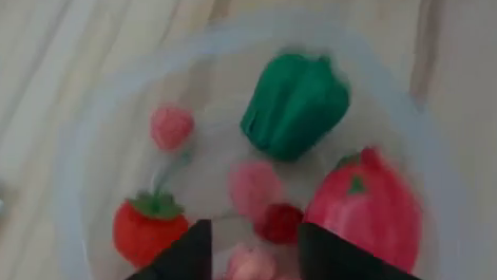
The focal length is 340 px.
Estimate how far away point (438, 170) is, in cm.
18.3
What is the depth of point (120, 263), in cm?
19.6
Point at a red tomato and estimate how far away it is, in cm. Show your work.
Pixel: (363, 206)
Opposite edges: (326, 178), (421, 225)
Size in pixels = √((421 − 326)² + (225 − 178)²) = 106 px
Real size ≈ 4.2 cm
Distance from the camera = focal length × real size ÷ size in pixels = 340 × 4.2 ÷ 106 = 13.5 cm
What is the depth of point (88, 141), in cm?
22.3
